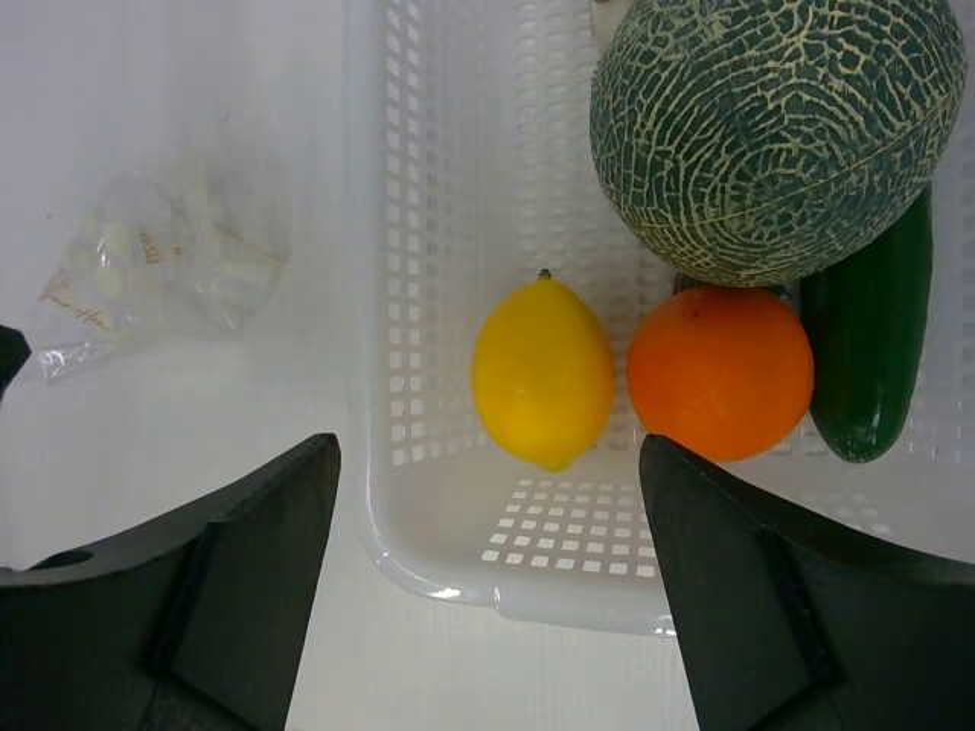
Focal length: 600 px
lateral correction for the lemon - right
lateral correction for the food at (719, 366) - right
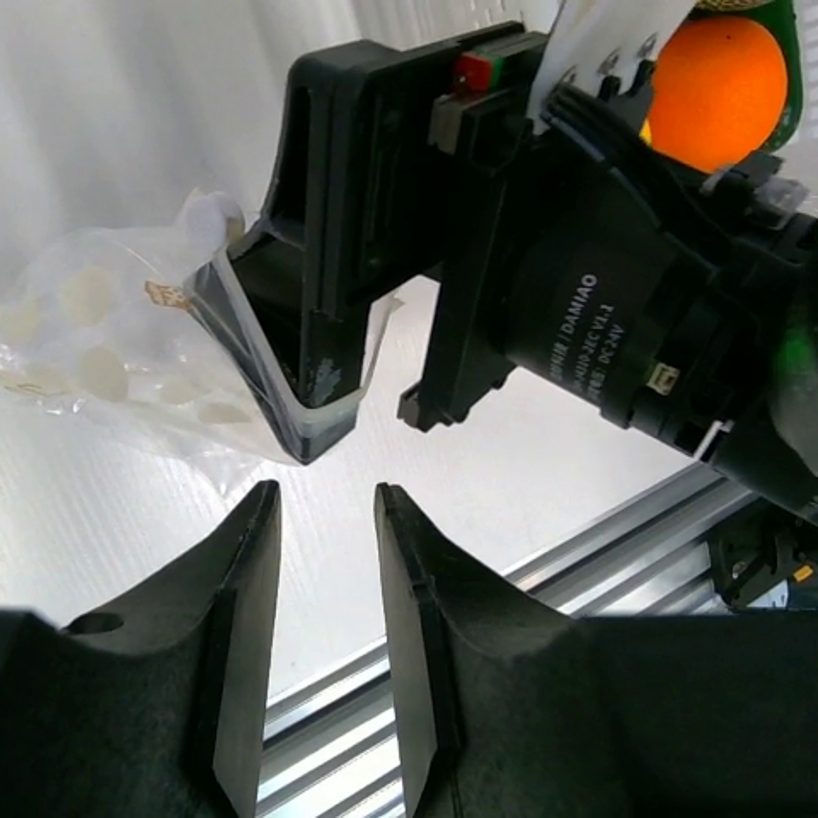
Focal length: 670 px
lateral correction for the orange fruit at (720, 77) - right
